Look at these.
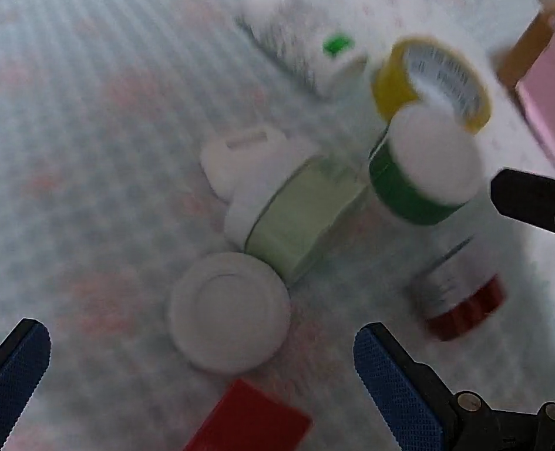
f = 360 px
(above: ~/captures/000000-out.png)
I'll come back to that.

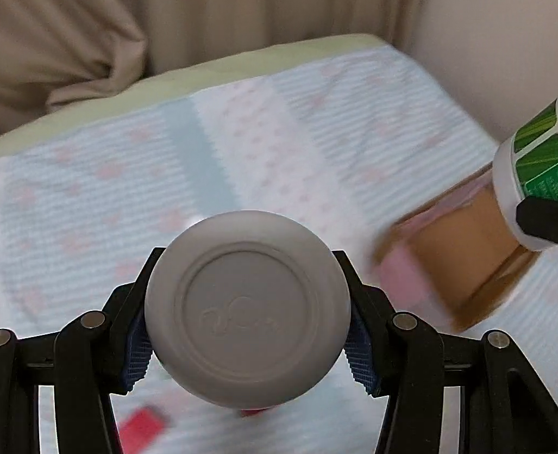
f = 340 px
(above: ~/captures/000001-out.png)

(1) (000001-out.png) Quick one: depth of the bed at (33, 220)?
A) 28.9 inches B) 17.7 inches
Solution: B
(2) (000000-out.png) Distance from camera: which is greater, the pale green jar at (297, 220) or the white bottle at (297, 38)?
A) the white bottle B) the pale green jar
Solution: A
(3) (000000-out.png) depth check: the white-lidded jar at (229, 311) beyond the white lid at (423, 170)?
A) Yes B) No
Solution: B
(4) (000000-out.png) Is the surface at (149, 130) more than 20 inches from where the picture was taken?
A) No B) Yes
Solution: A
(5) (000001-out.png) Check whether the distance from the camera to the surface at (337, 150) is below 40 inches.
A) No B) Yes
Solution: B
